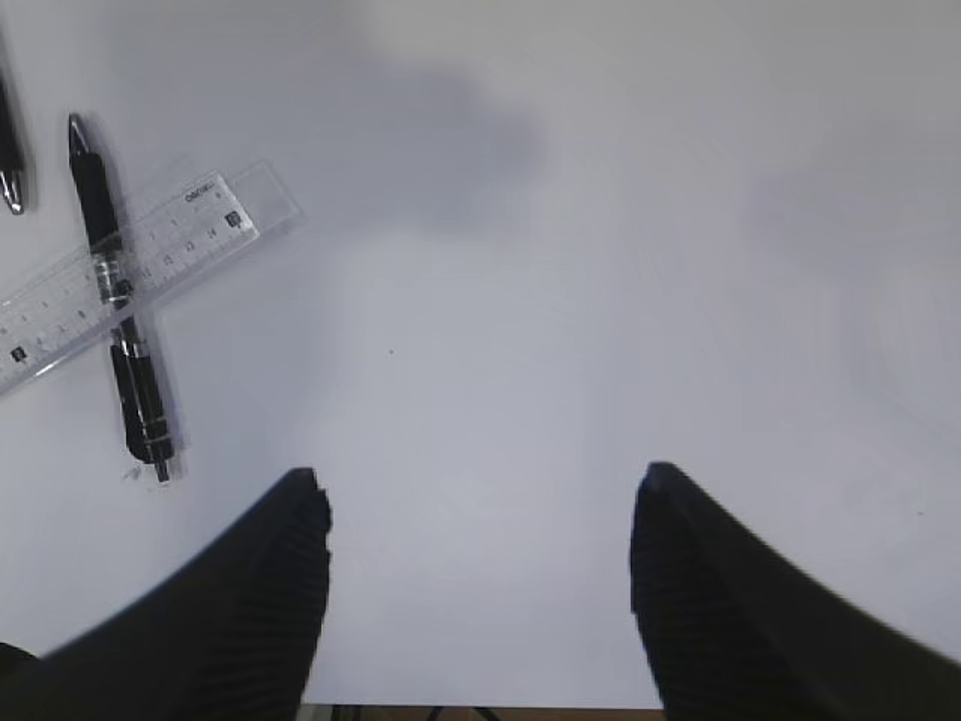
required lateral move for the ruler = Left.
the ruler approach depth from the gripper tips = 6.7 in.
